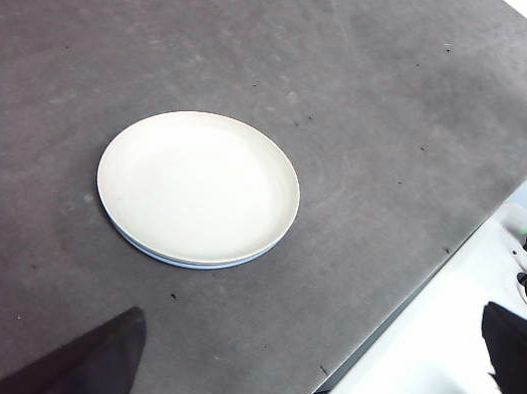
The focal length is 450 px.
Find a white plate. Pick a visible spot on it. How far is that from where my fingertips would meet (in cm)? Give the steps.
Where the fingertips would meet: pixel (319, 317), depth ~ 12.3 cm
White plate: pixel (197, 186), depth ~ 50.0 cm
Forward = object depth - fingertip depth = 50.0 - 12.3 = 37.7 cm
Right of the fingertips ~ -13.1 cm
Down from the fingertips ~ -5.3 cm
Distance = sqrt(forward**2 + right**2 + down**2) = sqrt(37.7**2 + (-13.1)**2 + (-5.3)**2) = 40.3 cm
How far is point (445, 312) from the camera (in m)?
0.507
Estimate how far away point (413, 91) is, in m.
0.709
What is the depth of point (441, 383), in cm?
46.1
